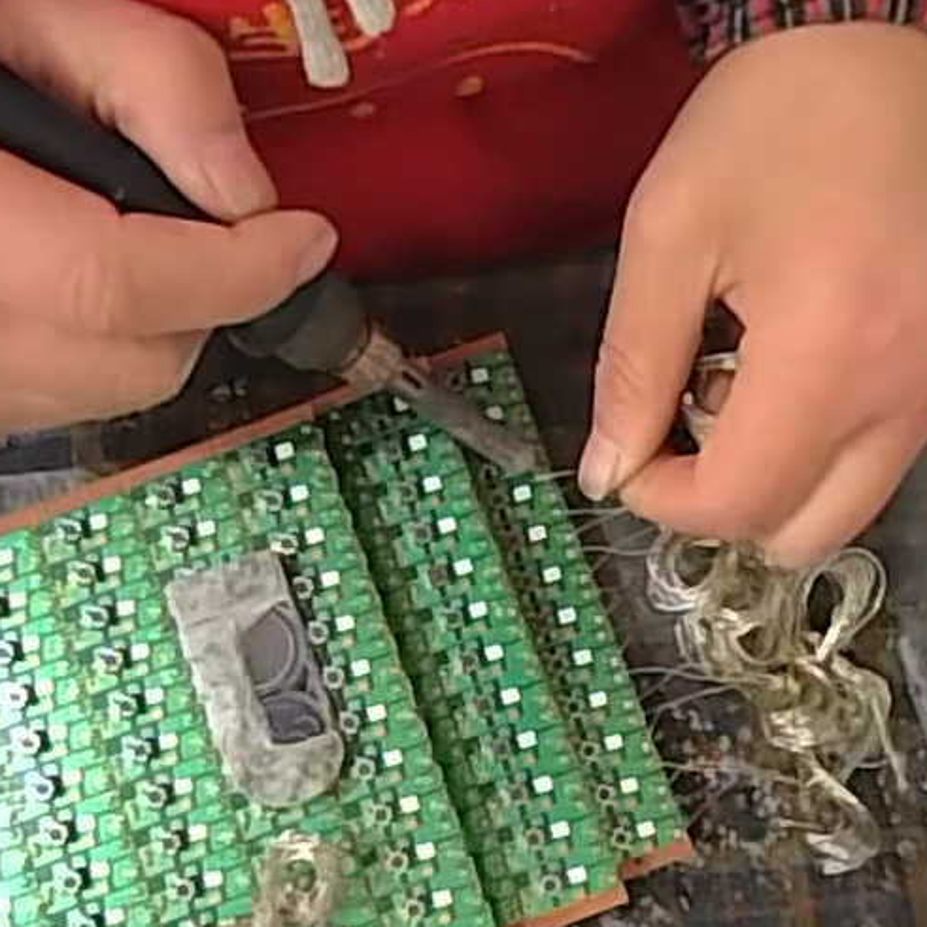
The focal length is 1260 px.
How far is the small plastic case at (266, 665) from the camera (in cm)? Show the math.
Edges: (218, 563), (300, 806)
True size ≈ 5.3 cm
Size in pixels = √((300 − 218)² + (806 − 563)²) = 256 px
Distance from the camera = focal length × true size / size in pixels = 1260 × 5.3 / 256 = 26.1 cm
